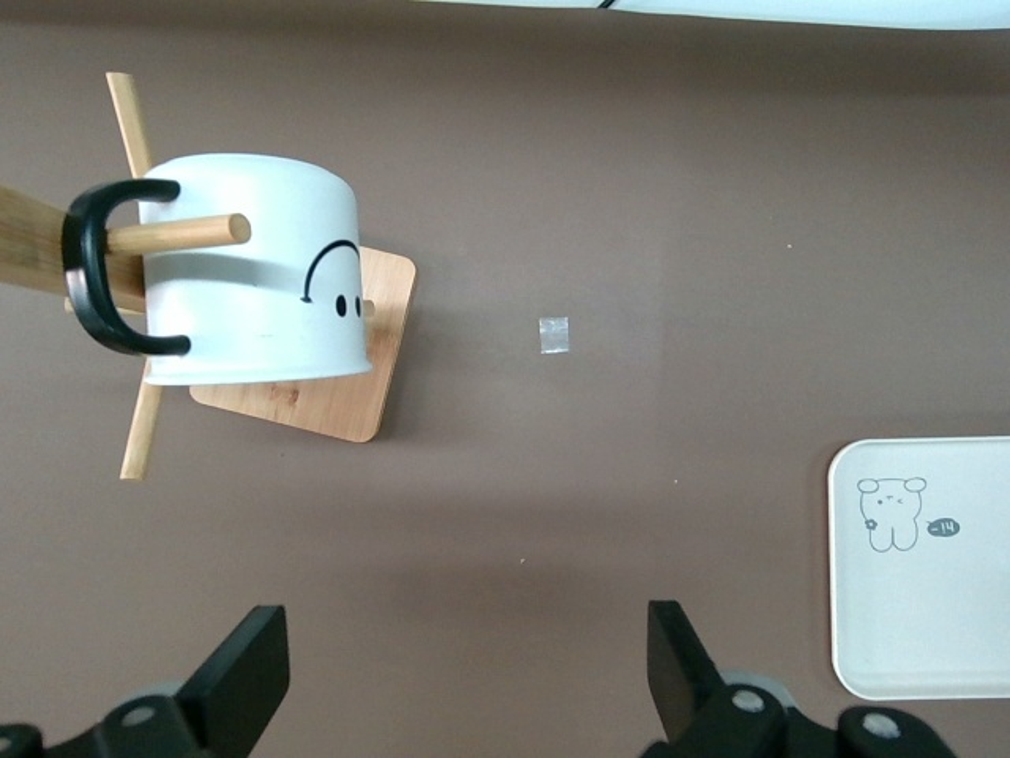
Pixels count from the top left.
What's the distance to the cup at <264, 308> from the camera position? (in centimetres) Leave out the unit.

23

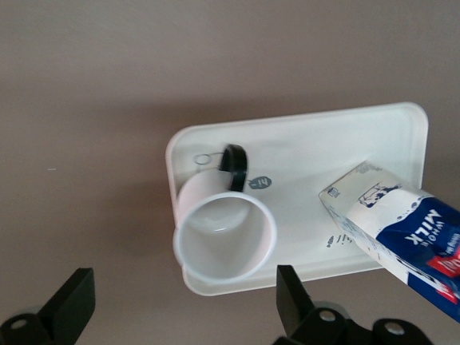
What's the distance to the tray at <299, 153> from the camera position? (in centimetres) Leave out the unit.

36

